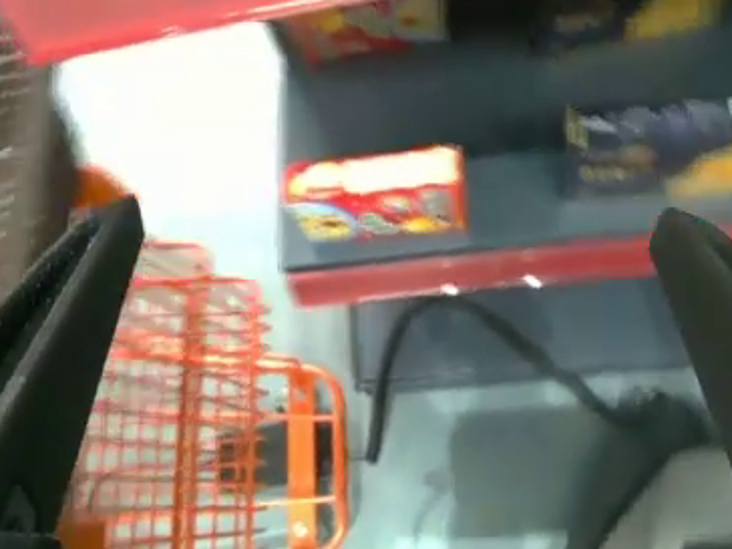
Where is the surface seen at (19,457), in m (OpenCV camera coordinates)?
(-0.043, 0.023, 0.081)

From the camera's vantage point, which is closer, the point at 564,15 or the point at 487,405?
the point at 564,15

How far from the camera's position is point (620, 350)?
1053mm

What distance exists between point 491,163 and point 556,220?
0.088 m

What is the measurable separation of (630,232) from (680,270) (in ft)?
1.866

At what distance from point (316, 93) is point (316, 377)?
549 mm

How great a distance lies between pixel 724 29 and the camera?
66.5cm

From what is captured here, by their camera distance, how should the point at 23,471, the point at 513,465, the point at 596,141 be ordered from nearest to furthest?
the point at 23,471 → the point at 596,141 → the point at 513,465

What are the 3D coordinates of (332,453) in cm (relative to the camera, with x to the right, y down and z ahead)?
(-5.5, 29.5, 109.2)

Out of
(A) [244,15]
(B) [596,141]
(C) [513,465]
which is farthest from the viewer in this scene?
(C) [513,465]

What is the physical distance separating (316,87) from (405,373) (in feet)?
1.811

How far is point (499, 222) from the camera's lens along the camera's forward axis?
66.3 cm

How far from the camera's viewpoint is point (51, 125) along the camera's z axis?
345 mm

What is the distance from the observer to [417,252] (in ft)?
2.291

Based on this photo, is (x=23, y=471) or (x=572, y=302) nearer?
(x=23, y=471)

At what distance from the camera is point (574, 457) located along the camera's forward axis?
1.043 m

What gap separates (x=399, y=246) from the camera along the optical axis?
70.4 cm

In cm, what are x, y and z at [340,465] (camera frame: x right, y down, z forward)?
(-4.1, 31.0, 107.6)

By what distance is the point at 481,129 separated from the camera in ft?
2.265

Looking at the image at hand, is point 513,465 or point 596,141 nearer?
point 596,141

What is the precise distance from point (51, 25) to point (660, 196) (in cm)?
55.1

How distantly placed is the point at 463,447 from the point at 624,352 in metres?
0.296

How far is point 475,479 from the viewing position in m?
1.056
